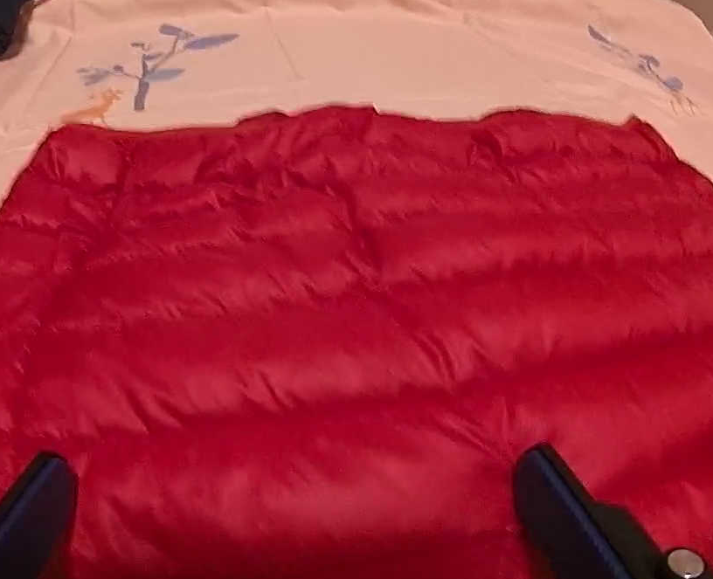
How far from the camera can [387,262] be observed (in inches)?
5.69

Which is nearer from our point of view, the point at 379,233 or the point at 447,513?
the point at 447,513

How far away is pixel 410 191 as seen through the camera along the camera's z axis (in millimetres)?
172

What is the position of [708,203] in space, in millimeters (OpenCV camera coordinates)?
(174, -43, 222)

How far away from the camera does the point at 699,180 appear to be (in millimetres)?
274

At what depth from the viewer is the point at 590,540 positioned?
77 mm

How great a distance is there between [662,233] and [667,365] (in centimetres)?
6.3

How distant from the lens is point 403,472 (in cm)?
10.8

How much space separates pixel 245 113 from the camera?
38.6 cm

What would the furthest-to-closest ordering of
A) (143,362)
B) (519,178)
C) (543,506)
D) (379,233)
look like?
1. (519,178)
2. (379,233)
3. (143,362)
4. (543,506)

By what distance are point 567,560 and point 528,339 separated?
5.9 cm

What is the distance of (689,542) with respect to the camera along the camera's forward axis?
10.1cm

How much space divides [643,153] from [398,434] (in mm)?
260

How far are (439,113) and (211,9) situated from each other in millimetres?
340

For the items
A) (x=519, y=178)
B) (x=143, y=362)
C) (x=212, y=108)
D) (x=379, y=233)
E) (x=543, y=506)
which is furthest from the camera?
(x=212, y=108)

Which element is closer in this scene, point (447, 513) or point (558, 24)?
point (447, 513)

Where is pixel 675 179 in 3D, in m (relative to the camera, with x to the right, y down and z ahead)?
(0.175, -0.060, 0.252)

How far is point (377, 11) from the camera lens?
0.593 meters

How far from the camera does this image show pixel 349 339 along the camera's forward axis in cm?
12.8

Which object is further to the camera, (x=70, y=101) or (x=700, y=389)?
(x=70, y=101)

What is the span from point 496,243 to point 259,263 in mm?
68

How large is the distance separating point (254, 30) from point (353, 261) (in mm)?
487

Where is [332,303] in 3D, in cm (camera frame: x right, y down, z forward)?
(-0.6, 0.3, 13.6)
